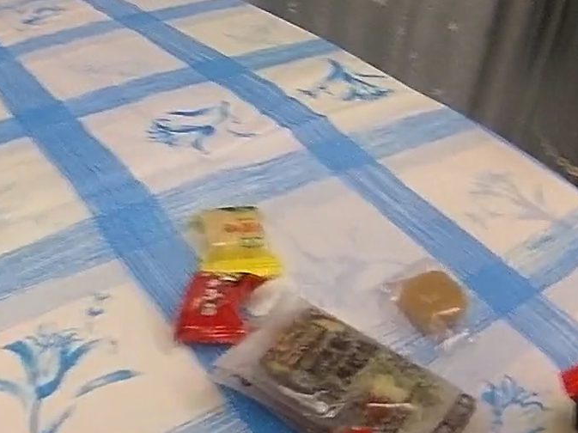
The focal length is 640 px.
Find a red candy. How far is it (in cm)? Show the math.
Position in the image: (209, 314)
Opposite edges: (184, 296), (240, 315)
Apparent size = sqrt((240 - 184)^2 + (315 - 296)^2) = 59 px
Real size ≈ 2.2 cm
Distance = focal length * real size / apparent size = 640 * 2.2 / 59 = 23.9 cm
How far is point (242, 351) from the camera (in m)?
0.207
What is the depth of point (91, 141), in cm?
32.0
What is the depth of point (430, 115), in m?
0.359
